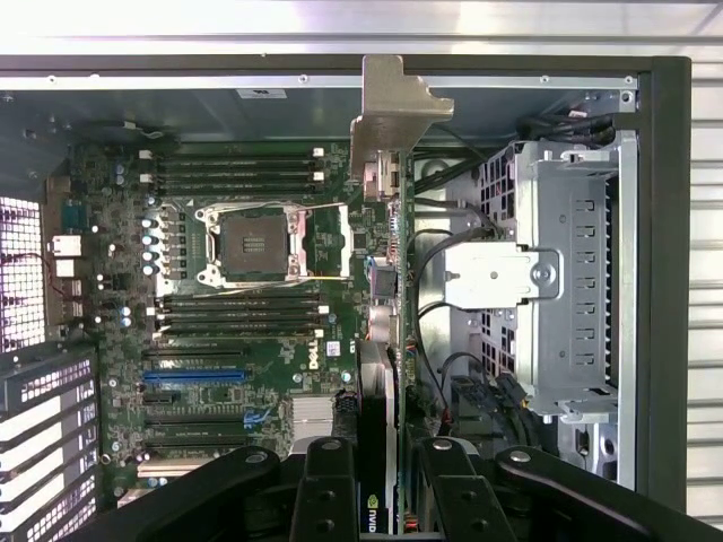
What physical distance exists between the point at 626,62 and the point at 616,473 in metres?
0.25

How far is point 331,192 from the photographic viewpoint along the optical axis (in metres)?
0.40

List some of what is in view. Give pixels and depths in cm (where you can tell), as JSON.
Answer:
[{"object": "gpu", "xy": [384, 395], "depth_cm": 13.3}, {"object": "silver bracket", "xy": [399, 114]}, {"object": "motherboard", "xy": [282, 350], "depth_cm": 39.9}]

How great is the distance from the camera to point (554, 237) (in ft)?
1.06

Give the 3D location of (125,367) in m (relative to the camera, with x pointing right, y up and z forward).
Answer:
(-0.210, -0.082, 0.396)

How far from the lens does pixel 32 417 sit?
0.31 meters

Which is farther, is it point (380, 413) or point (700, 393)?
point (700, 393)

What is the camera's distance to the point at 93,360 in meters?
0.39

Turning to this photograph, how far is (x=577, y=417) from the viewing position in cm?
26.9

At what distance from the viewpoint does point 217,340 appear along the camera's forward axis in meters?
0.40

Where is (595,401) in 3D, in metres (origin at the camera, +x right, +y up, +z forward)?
(0.155, -0.083, 0.291)

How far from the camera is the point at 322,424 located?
396 mm

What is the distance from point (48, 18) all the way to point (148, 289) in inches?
10.49

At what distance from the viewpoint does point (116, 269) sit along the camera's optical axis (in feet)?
1.28

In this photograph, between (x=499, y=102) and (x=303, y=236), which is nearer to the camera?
(x=499, y=102)

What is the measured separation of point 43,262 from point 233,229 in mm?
151

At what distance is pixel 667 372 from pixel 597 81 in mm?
175

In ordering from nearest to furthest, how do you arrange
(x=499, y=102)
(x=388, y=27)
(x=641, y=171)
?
(x=641, y=171) → (x=499, y=102) → (x=388, y=27)
